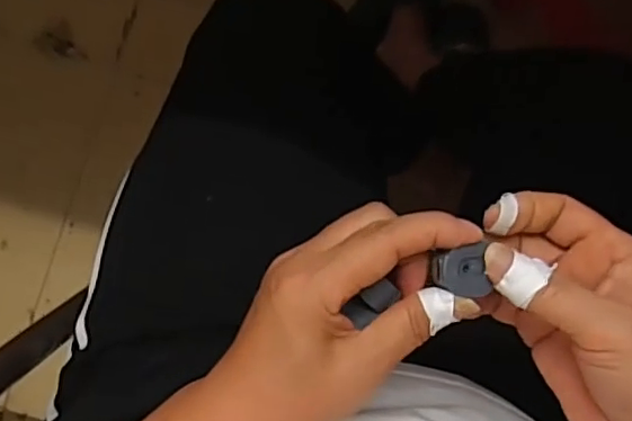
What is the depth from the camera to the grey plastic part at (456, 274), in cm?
28.5
